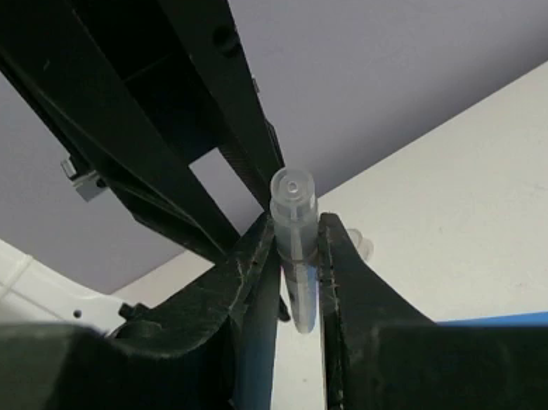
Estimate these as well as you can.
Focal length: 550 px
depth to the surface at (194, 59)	0.16 metres.
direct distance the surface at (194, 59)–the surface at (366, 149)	0.64 metres.
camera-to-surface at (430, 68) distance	0.73 metres.
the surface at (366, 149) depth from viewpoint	0.77 metres.
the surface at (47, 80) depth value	0.14 metres.
